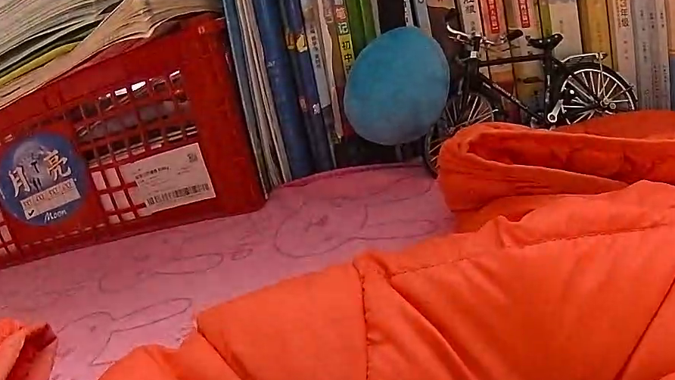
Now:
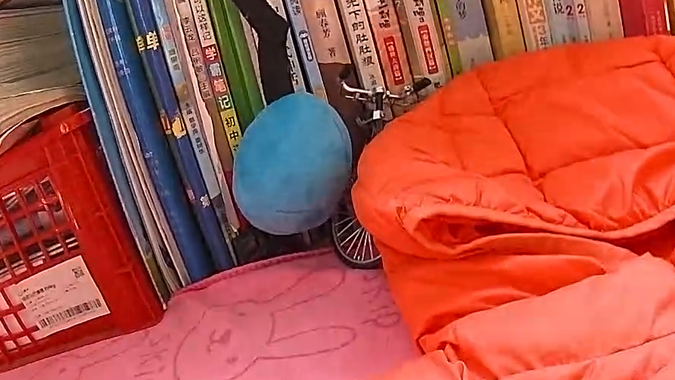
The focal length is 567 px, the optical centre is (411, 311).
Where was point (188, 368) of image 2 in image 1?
[287, 242]
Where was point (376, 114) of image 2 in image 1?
[473, 54]
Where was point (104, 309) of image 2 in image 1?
[210, 193]
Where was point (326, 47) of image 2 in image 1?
out of view
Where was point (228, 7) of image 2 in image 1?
out of view
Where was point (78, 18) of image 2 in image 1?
out of view
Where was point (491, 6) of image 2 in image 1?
out of view
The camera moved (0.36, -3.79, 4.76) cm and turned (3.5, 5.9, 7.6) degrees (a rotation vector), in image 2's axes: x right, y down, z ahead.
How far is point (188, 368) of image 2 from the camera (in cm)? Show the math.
In image 1: (287, 242)
Lens distortion: too large to triangulate
Estimated depth ≈ 27.2 cm
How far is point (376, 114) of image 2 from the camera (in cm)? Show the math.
In image 1: (473, 54)
Lens distortion: too large to triangulate
Estimated depth ≈ 31.7 cm
